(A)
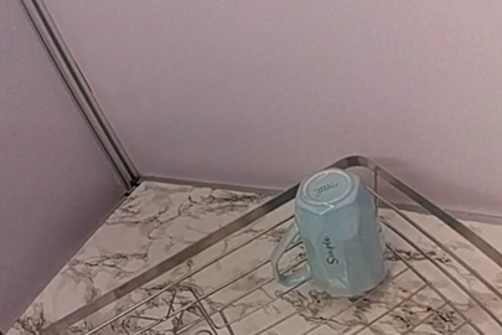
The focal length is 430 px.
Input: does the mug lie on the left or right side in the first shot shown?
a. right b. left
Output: a.
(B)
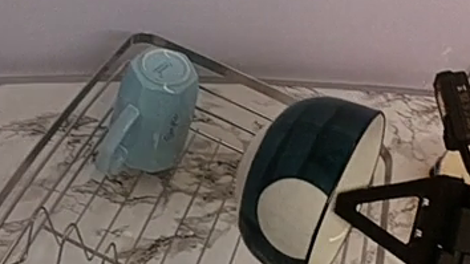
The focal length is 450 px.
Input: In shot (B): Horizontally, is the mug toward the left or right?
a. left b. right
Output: a.
